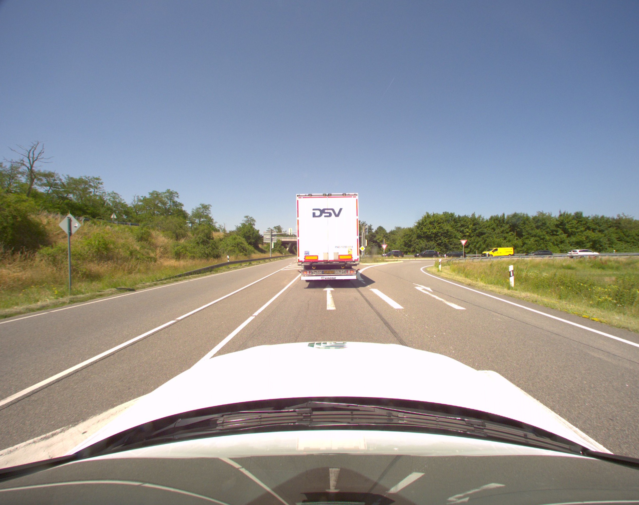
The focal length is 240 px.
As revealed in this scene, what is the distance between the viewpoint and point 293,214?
9.88 metres

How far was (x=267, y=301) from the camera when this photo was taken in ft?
24.2

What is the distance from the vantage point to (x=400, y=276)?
1492cm

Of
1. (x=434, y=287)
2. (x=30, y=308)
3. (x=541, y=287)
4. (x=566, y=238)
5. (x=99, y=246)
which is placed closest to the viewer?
(x=30, y=308)

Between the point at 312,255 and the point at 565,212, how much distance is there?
236 feet

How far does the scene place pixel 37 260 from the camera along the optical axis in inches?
513

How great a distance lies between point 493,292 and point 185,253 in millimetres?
27204

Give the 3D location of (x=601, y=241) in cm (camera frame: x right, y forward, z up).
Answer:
(5955, 5138, 203)

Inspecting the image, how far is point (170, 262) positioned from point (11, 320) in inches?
627

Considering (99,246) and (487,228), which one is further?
(487,228)

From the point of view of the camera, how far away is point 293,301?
7.49 m

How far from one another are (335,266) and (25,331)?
9717 mm

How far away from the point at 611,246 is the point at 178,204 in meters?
105

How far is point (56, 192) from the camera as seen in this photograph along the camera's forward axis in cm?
2843

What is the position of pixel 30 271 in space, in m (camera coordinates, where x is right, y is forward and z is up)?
(-14.39, 11.72, -0.97)

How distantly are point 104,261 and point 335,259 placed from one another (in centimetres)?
1576

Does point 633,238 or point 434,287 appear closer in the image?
point 434,287

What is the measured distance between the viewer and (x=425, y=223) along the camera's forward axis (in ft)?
178

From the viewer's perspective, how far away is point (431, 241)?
53.3 metres

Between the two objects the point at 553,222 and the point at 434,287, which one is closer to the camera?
the point at 434,287

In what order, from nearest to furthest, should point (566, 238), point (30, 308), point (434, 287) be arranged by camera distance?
point (30, 308), point (434, 287), point (566, 238)

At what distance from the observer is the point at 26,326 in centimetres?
527

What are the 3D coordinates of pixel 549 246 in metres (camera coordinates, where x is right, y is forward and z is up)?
(48.85, 51.83, 0.87)
